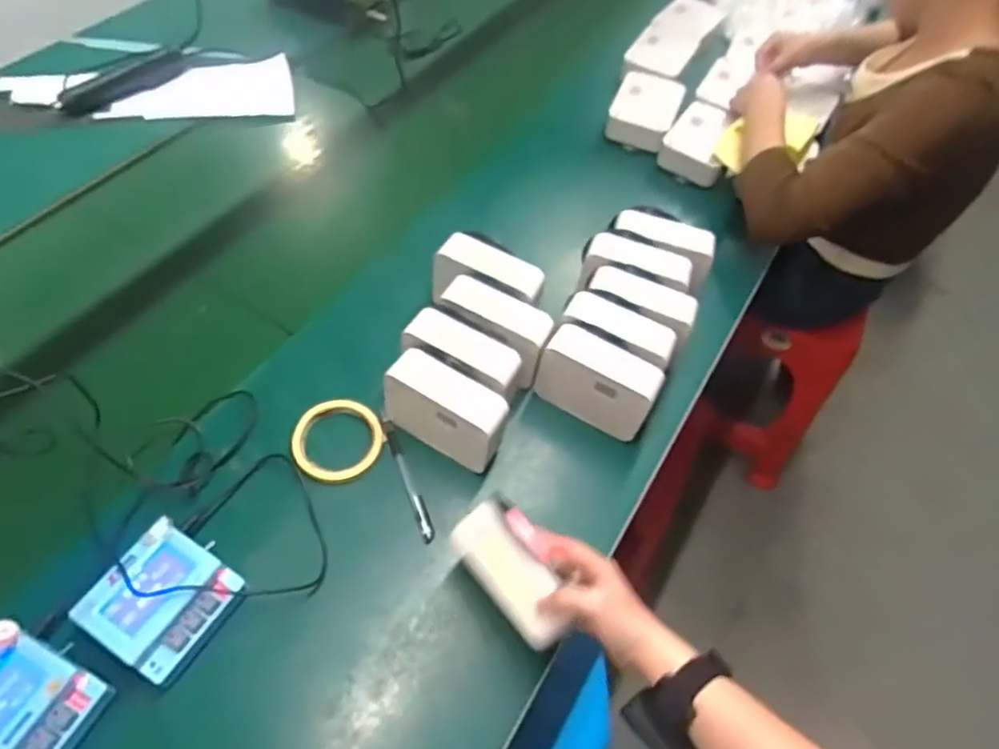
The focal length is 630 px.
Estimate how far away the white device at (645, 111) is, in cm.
101.2
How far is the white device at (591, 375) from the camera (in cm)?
69.7
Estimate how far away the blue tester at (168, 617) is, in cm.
55.5
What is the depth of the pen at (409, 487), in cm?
66.5
